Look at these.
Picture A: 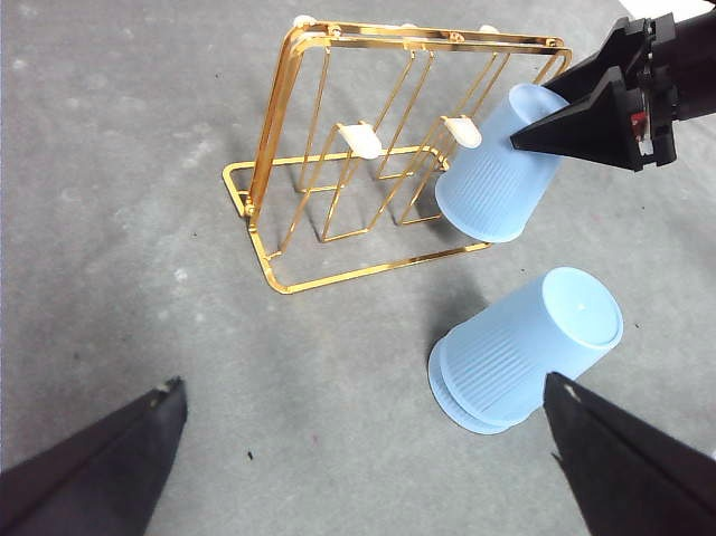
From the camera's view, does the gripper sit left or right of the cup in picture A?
Left

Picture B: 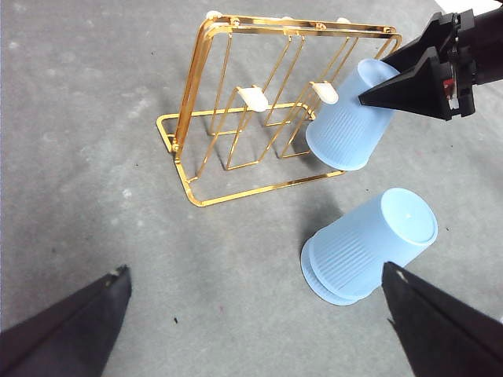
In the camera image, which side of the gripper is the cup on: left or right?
Right

